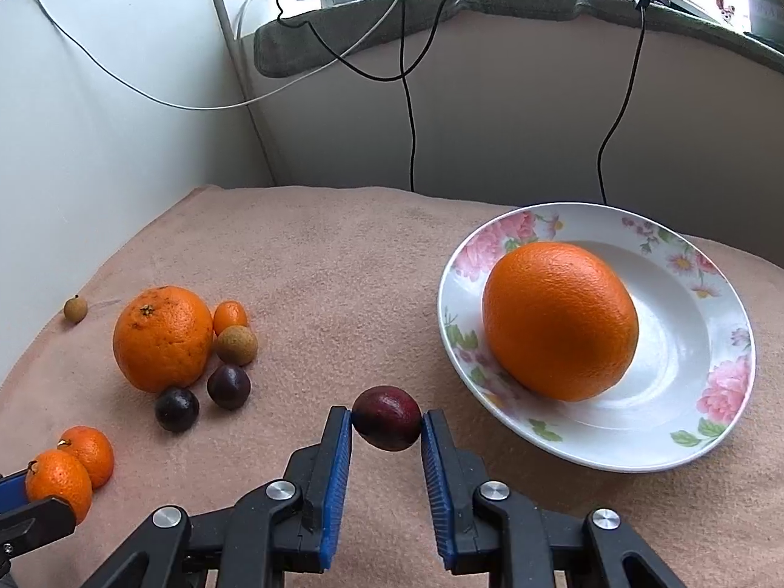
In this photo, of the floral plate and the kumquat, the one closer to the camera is the floral plate.
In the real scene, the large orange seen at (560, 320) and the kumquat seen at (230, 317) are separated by 19.6cm, point to point.
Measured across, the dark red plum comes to 2.3cm.
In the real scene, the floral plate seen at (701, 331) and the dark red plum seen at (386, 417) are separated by 18.2cm, point to point.
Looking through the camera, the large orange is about 12.8cm away.
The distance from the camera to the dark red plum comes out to 11.3cm.
